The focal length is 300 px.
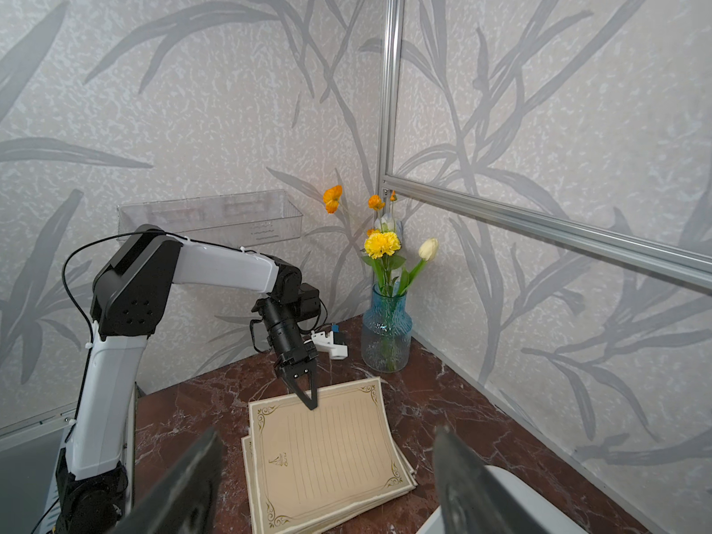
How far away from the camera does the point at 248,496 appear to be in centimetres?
49.5

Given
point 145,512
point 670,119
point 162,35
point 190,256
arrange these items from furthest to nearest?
point 162,35, point 670,119, point 190,256, point 145,512

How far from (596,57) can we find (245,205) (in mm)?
656

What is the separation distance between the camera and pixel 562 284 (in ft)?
1.888

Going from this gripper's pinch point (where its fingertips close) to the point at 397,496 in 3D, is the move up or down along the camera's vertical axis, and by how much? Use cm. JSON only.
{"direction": "down", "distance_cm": 31.3}

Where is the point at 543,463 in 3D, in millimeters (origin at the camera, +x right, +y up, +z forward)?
(341, -337, 591)

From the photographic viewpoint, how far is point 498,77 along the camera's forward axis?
0.579 meters

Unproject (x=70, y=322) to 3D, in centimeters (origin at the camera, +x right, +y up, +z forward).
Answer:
(-60.0, -10.9, 56.9)

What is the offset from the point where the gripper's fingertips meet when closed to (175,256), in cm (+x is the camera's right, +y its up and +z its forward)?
(-21.6, 6.3, 25.8)

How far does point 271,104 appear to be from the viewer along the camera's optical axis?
2.110 feet

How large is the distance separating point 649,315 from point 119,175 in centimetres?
91.8

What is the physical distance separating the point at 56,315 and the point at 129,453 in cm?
30.0

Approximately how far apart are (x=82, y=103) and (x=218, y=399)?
0.598m

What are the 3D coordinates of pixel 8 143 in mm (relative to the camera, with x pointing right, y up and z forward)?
(-572, 191, 435)

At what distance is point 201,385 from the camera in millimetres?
687

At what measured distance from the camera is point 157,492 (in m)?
0.064

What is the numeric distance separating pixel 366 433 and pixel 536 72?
66.8cm

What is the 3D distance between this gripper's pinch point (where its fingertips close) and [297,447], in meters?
0.535

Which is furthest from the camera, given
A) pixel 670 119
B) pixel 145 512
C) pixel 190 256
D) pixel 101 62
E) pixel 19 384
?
pixel 19 384

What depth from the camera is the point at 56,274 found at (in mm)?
529

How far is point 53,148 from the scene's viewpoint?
46.8 cm

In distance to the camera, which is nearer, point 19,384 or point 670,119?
point 670,119

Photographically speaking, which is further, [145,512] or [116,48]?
[116,48]

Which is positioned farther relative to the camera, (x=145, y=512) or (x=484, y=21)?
(x=484, y=21)

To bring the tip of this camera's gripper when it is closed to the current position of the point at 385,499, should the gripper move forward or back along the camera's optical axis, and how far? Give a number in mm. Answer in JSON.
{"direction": "forward", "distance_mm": 412}

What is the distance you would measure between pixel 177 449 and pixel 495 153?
822 mm

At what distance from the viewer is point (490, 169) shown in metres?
0.630
